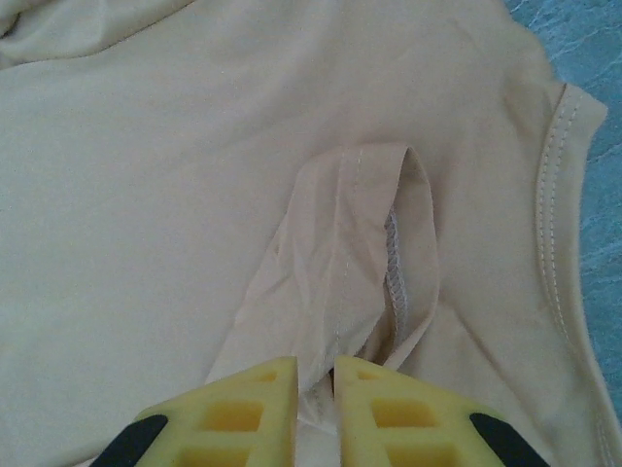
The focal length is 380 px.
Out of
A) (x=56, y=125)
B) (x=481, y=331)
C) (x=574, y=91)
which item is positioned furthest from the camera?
(x=56, y=125)

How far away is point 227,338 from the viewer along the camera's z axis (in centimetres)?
17.4

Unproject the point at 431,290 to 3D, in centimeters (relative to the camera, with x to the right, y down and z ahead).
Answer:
(4.4, 2.3, 14.5)

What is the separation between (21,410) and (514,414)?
259mm

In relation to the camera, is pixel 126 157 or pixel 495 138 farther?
pixel 126 157

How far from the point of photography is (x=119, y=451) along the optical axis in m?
0.05

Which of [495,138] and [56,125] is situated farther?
[56,125]

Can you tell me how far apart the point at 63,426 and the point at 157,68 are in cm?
20.1

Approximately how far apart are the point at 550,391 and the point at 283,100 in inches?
6.08

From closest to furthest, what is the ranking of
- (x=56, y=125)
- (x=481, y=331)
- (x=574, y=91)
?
(x=574, y=91), (x=481, y=331), (x=56, y=125)

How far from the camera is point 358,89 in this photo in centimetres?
14.1

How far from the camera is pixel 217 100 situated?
6.07 inches

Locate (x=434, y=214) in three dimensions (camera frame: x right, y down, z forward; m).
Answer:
(0.046, -0.006, 0.144)

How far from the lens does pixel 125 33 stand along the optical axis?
15.7 cm

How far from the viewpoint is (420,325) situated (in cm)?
14.7

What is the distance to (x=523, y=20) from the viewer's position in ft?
0.41

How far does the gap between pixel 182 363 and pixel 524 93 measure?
0.18 meters

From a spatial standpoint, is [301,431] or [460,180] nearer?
[460,180]

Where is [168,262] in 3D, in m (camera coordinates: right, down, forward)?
(-0.068, 0.015, 0.175)

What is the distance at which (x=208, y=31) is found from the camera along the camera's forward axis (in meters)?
0.15

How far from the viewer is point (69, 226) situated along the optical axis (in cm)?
18.3

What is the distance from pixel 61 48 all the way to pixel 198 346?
5.80 inches

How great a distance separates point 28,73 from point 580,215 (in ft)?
0.78
